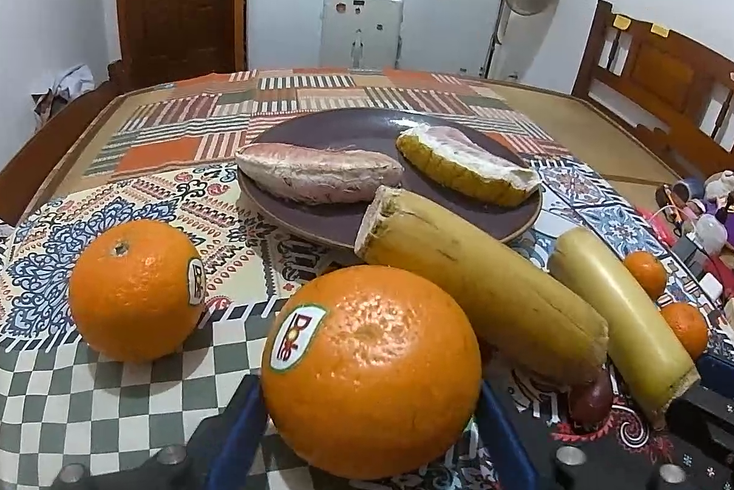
object width the large orange at x=372, y=374: 62 millimetres
